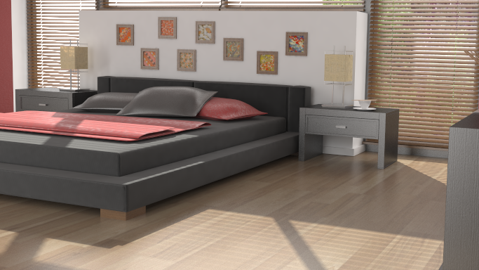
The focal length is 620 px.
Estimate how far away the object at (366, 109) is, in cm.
483.1
